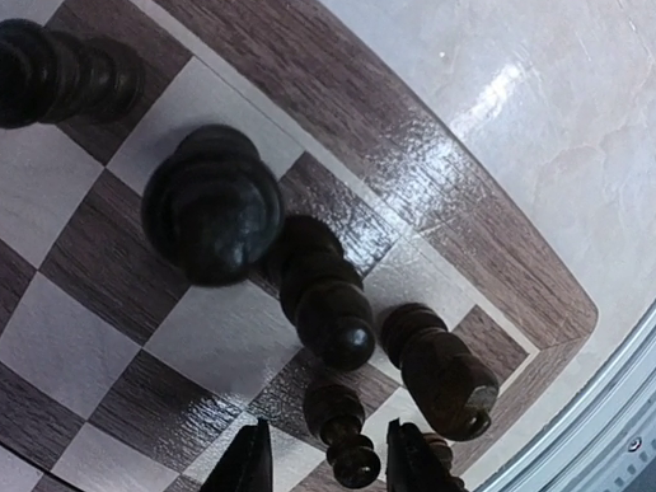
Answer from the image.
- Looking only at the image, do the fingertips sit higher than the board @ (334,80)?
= no
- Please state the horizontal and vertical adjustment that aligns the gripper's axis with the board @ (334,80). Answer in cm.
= right: 0.1; up: 7.3
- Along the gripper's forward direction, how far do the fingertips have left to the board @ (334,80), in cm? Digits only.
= 3.3
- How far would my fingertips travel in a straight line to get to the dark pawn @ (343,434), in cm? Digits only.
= 0.5
